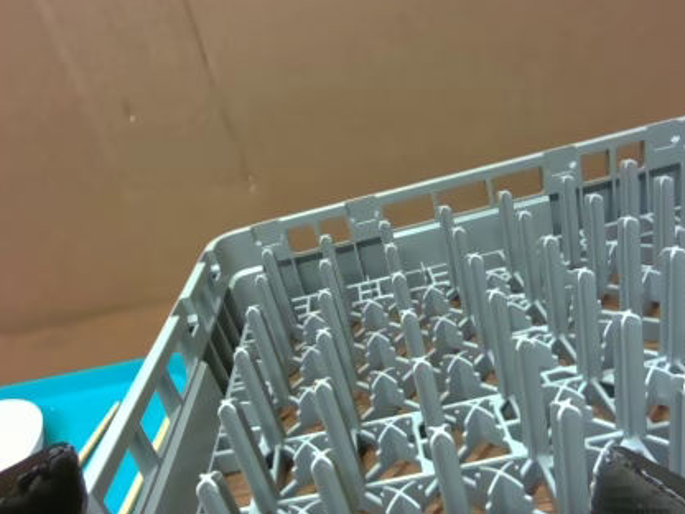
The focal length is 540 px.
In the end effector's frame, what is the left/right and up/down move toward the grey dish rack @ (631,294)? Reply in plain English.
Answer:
The gripper should go 8.3 in to the right and 3.9 in down.
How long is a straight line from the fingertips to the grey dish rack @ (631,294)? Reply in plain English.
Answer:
Estimated at 14.2 in.
